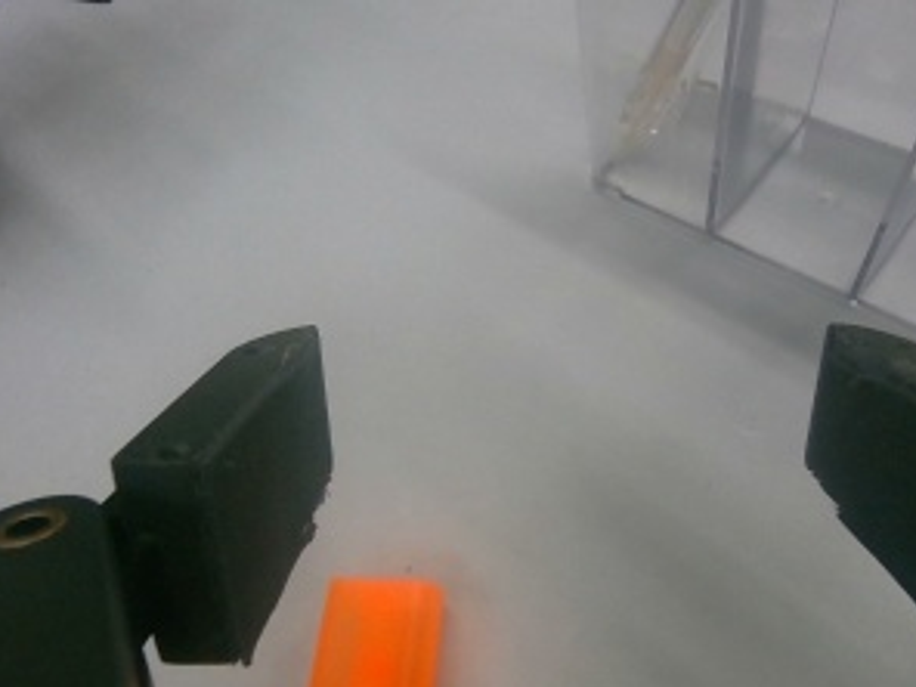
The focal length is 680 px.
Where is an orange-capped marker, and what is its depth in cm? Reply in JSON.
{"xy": [379, 635], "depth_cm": 13.3}
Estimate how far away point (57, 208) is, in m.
0.237
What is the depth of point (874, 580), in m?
0.139
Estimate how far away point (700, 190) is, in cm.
19.4
